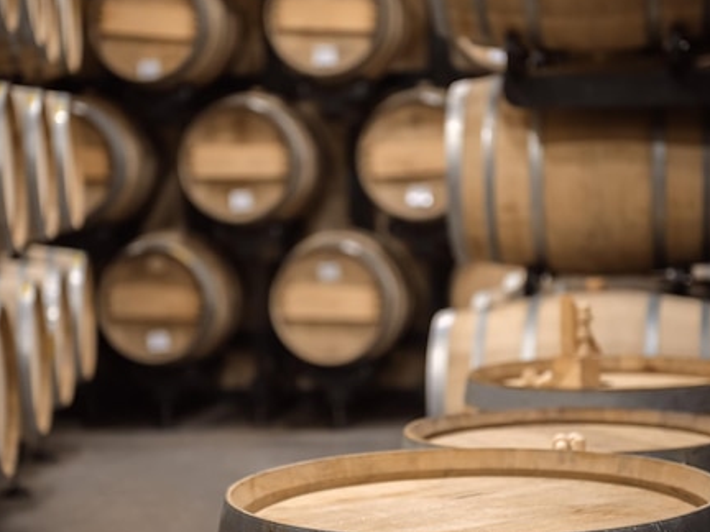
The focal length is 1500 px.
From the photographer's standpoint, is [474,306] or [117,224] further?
[117,224]

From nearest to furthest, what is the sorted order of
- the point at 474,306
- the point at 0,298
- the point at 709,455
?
the point at 709,455 → the point at 474,306 → the point at 0,298

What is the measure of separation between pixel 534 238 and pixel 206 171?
418 cm

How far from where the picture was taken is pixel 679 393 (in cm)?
319

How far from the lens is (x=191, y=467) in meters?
7.56

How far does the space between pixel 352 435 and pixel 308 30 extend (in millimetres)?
2356

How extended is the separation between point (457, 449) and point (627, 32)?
251 cm

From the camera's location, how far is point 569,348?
3373 millimetres

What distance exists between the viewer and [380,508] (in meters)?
2.16

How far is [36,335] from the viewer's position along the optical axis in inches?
263

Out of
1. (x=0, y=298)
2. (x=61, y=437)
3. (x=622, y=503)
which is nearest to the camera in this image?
(x=622, y=503)

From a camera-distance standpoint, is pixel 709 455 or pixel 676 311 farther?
pixel 676 311

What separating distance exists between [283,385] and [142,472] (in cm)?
220

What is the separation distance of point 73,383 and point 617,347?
3.98 meters

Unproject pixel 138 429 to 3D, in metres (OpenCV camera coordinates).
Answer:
(-1.28, 0.97, 8.90)

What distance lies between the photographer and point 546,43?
4755 mm

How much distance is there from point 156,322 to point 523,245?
4232 millimetres

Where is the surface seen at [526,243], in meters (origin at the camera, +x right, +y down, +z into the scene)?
(0.58, -0.07, 5.06)

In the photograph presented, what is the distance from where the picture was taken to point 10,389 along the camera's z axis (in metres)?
6.05

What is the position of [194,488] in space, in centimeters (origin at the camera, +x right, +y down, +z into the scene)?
(-75, 104, 699)

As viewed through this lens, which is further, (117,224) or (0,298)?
(117,224)

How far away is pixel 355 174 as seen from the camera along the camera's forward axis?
953cm

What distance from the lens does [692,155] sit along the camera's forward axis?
4826 millimetres
